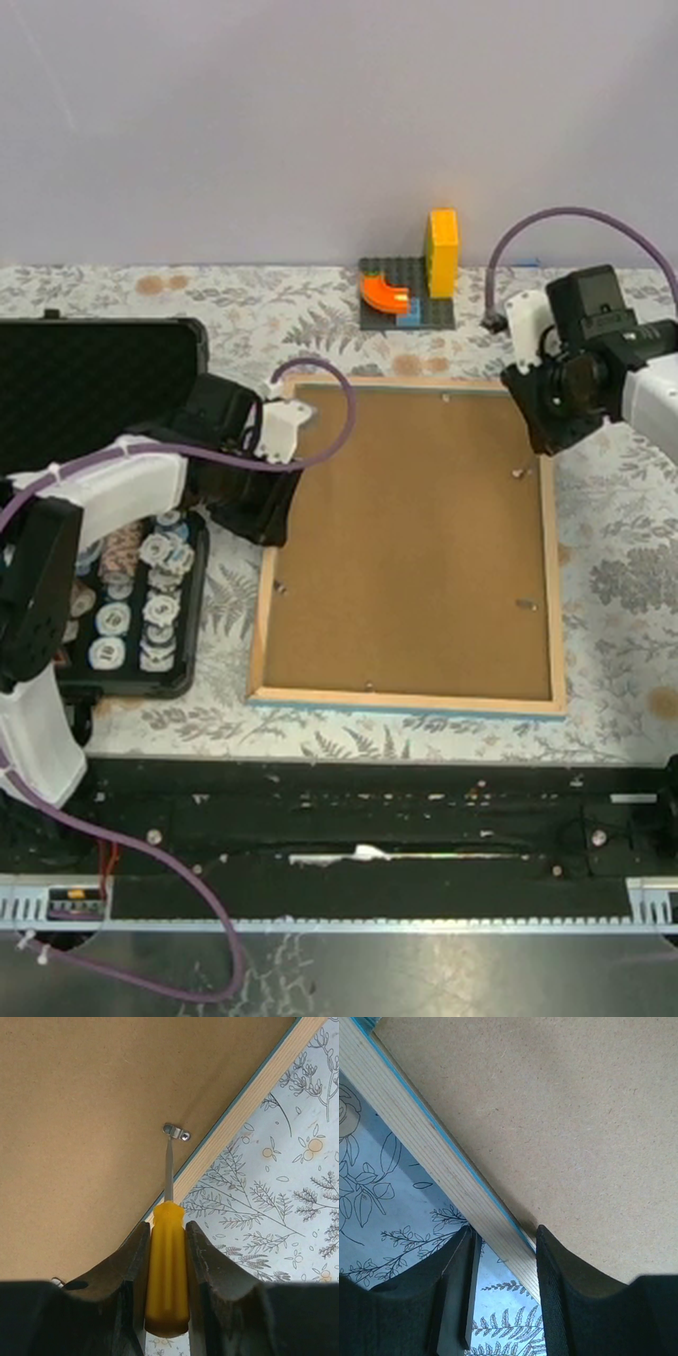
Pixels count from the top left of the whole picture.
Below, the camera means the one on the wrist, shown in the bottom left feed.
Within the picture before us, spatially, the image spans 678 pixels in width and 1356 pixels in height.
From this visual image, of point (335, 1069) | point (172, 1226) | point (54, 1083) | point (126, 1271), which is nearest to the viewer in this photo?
point (126, 1271)

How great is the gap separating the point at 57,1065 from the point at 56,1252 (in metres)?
0.153

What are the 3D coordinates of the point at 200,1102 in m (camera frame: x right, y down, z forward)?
(0.023, -0.064, 0.234)

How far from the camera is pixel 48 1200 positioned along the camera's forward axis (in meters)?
0.251

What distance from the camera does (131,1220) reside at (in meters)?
0.263

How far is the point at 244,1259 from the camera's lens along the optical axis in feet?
0.968

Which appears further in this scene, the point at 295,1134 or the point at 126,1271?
the point at 295,1134

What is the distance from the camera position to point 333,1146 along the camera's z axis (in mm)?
263

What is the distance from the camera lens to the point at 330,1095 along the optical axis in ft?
0.815

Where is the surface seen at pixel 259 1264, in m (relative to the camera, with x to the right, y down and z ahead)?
(0.088, 0.077, 0.298)

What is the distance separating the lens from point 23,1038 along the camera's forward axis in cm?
21.0

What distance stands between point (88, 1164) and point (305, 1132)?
0.600ft

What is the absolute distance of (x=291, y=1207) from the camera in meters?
0.280

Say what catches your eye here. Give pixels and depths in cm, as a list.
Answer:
- yellow screwdriver [167,1284]: 10.3 cm
- metal clip [176,1132]: 23.8 cm

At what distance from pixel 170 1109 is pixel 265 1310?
0.214m

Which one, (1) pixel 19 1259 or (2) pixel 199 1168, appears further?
(1) pixel 19 1259

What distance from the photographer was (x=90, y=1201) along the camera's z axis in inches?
9.98

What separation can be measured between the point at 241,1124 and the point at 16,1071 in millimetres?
168
